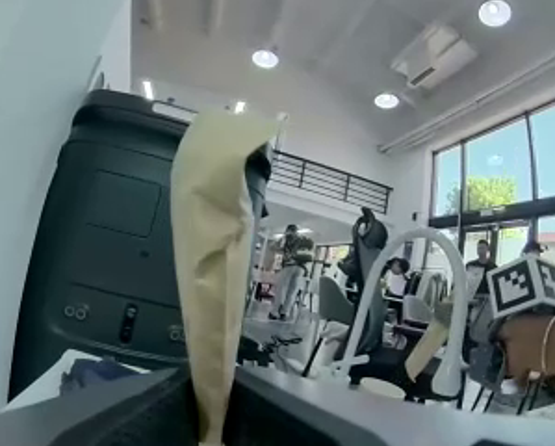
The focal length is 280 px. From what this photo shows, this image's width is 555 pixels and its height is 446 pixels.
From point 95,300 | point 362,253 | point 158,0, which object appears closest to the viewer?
point 95,300

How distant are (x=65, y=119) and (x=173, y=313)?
0.46 meters

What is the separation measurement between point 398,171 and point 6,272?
740.7 cm

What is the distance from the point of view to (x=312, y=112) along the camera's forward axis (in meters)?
6.22

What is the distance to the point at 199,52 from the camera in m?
5.32

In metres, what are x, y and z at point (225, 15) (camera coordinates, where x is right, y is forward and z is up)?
(-0.831, 4.838, 4.135)

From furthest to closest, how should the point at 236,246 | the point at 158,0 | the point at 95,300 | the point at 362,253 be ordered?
the point at 158,0 → the point at 362,253 → the point at 95,300 → the point at 236,246

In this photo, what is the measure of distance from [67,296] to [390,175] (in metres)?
7.35

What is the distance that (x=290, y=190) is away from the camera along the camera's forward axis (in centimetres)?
612.6

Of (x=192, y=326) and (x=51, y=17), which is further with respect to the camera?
(x=51, y=17)

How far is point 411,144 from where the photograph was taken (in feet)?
20.90

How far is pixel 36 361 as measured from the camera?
1.335 feet

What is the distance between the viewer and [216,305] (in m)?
0.08

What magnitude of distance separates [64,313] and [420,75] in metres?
5.92

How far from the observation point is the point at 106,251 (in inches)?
19.69

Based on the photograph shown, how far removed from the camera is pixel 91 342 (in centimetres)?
46.5

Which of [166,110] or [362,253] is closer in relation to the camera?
[166,110]

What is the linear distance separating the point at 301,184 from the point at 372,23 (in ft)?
11.27

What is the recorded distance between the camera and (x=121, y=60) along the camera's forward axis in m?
2.22

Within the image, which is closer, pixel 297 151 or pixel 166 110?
pixel 166 110

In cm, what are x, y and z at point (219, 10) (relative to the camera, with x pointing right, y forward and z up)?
(-91.4, 470.2, 418.1)

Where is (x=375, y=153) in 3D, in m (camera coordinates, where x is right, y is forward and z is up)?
(2.389, 6.773, 1.657)

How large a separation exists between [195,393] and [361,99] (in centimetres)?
716.7
